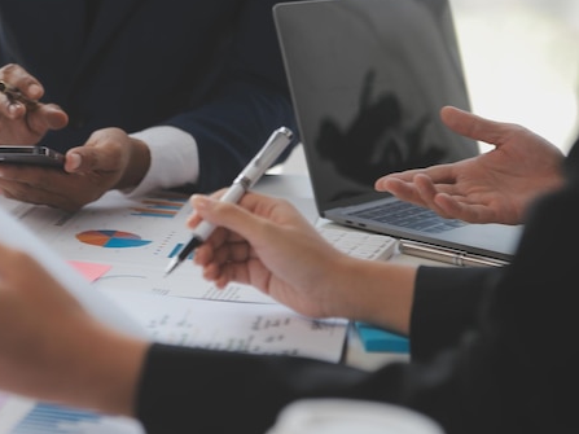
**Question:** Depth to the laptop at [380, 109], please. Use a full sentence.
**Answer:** Along the camera's viewing axis, the laptop at [380, 109] is 1.56 m out.

